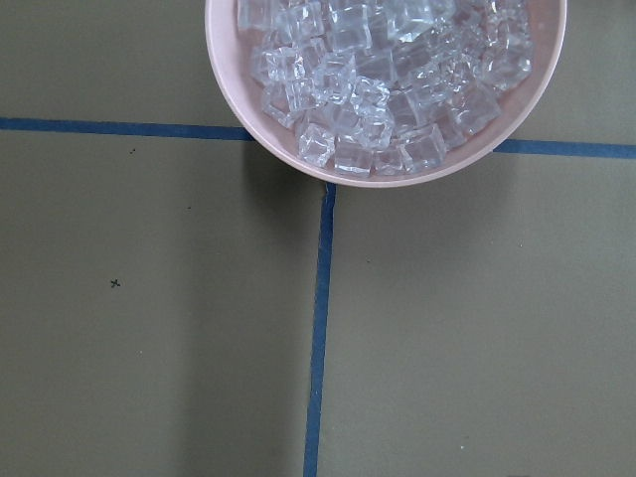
Depth to pixel (440, 21), please. Report lengths in meters. Number only.
0.287
What depth does the camera see pixel (22, 276) at, in meters? Number only.
0.377
Distance of the pink ice bowl near (388, 88) relative to pixel (430, 408), in meters? Number only.
0.236
How far into the scene is pixel (17, 381), counting from the camera, in meters? Number only.
0.376
what is distance of the pink ice bowl near (388, 88) to the camera
Report lengths in meters. Number only.
0.293
